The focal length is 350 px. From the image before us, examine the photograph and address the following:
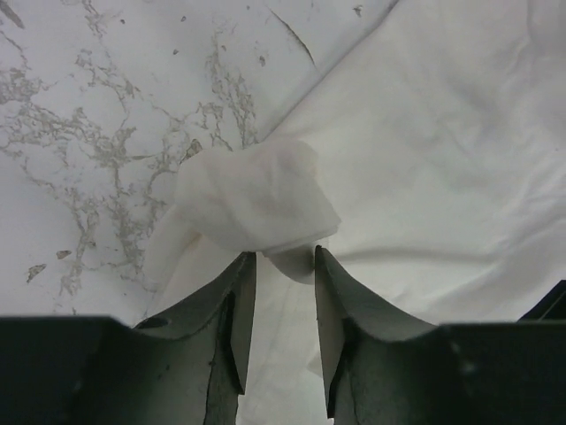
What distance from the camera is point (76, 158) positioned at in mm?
226

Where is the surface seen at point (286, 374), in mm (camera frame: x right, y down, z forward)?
(-2, 126, 271)

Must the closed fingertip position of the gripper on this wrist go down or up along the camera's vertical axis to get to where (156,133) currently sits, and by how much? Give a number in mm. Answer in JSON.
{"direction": "up", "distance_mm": 73}

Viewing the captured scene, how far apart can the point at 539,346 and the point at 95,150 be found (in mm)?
254

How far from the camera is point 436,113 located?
10.93 inches

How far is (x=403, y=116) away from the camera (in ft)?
0.895

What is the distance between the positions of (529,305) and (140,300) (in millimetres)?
314

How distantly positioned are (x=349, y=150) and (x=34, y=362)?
0.827 ft

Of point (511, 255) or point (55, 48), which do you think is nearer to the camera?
point (55, 48)

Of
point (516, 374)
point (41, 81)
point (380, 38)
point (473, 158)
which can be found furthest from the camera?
point (473, 158)

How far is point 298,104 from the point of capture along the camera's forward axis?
255mm

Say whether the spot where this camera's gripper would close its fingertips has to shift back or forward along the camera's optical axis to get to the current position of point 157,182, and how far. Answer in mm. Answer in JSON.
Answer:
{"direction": "forward", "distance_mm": 89}

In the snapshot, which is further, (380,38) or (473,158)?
(473,158)

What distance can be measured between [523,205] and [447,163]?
0.085 metres

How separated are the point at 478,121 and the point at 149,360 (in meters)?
0.313

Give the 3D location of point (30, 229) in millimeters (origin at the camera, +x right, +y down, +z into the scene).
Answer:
(-168, 11, 224)

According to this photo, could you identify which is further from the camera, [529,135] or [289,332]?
[529,135]

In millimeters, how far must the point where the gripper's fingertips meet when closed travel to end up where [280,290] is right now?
121

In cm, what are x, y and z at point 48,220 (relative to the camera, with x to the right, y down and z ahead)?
(-15.8, 0.4, 22.6)

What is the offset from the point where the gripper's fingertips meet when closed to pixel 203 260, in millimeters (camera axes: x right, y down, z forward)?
(-57, 14, 92)

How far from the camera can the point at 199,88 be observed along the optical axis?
23.9 cm

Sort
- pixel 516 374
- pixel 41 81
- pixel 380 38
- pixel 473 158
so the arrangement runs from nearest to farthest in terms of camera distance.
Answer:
pixel 516 374 → pixel 41 81 → pixel 380 38 → pixel 473 158

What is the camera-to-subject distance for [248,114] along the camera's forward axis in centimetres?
24.8

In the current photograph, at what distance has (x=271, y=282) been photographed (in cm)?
26.2

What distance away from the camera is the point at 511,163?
29.6 cm

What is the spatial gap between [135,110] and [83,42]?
2.05 inches

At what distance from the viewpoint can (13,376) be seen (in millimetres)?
31
